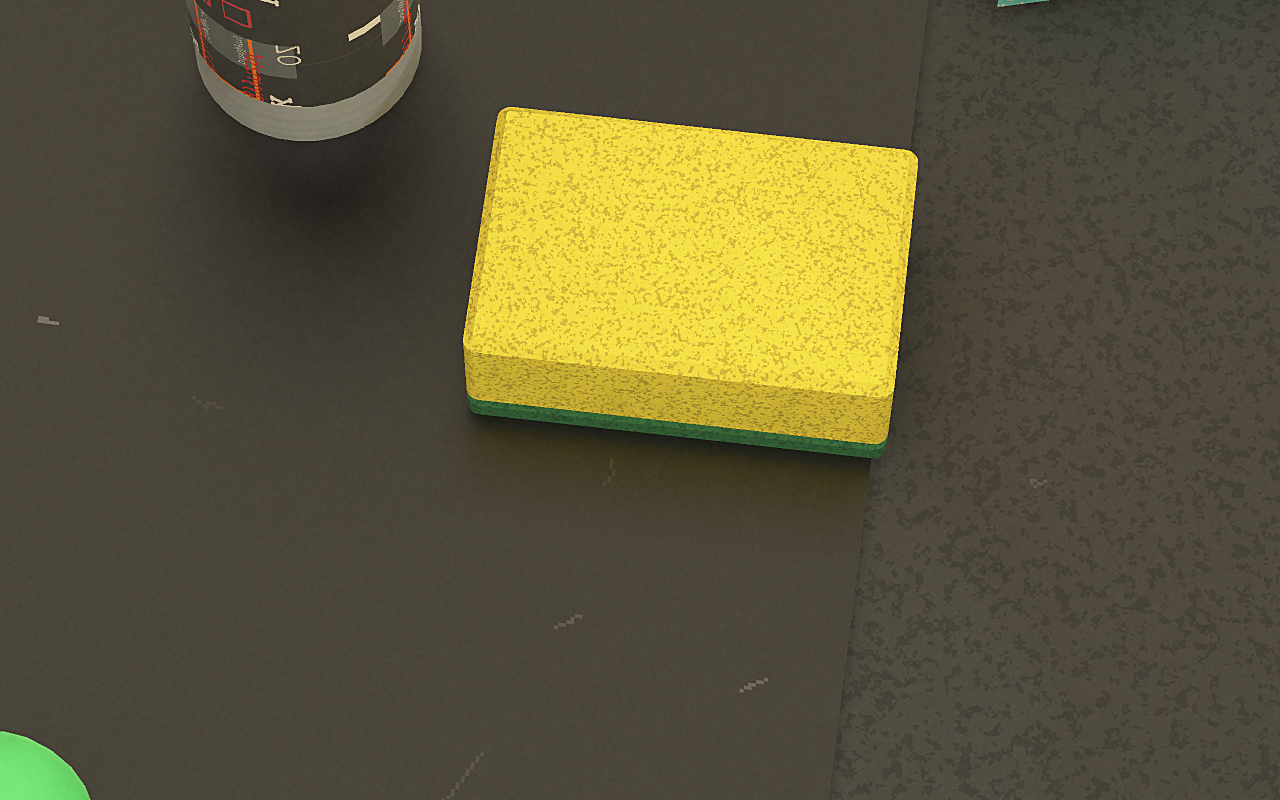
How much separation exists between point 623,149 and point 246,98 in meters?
0.084

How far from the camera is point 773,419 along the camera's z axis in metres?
0.871

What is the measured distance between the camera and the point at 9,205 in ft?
2.975

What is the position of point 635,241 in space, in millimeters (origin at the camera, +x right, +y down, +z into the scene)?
(-1, -32, 868)

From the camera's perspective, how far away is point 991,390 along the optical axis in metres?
0.891

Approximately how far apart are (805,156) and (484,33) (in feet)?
0.289

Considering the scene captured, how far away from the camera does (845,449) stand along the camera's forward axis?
879 mm

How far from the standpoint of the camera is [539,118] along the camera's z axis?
2.885 feet

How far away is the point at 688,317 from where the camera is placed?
33.87 inches

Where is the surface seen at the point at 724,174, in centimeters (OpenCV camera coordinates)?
(1.7, -4.6, 87.4)

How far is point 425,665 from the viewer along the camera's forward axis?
86.3cm

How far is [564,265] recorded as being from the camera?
86.5 centimetres

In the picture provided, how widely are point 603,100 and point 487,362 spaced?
82 mm

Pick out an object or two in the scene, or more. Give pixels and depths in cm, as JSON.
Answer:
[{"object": "sponge", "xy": [690, 282], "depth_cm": 86.4}]

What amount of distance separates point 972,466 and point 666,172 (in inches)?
3.45
